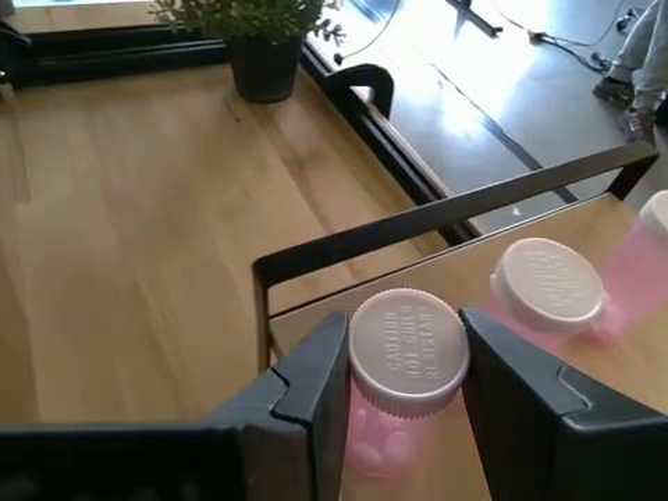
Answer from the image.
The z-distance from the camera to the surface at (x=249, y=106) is 0.499 m.
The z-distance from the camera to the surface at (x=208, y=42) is 0.543 m.
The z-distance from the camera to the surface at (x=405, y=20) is 2.734 m.
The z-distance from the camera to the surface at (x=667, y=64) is 1.968 m.
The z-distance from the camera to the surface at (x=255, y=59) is 0.451 m.
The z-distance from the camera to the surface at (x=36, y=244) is 0.354 m.
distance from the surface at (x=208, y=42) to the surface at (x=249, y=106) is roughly 0.115 m
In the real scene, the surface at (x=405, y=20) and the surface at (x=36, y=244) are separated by 2.843 m, point to point.
